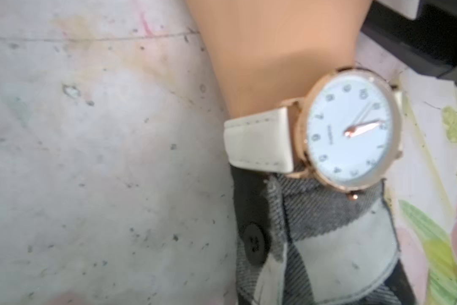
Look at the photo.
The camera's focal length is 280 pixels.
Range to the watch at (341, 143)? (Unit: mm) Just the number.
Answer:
81
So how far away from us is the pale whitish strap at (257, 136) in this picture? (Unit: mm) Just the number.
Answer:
88
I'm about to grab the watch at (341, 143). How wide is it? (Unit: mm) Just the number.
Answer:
29
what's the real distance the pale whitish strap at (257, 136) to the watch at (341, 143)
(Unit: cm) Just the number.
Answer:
2.5
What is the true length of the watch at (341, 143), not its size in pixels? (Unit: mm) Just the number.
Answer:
44
